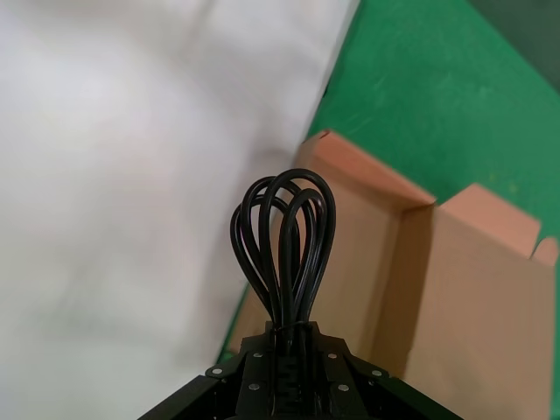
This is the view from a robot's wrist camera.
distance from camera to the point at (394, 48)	20 inches
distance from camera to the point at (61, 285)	11 inches
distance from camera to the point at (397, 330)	15 inches
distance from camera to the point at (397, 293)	16 inches
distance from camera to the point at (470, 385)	15 inches
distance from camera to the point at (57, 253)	11 inches
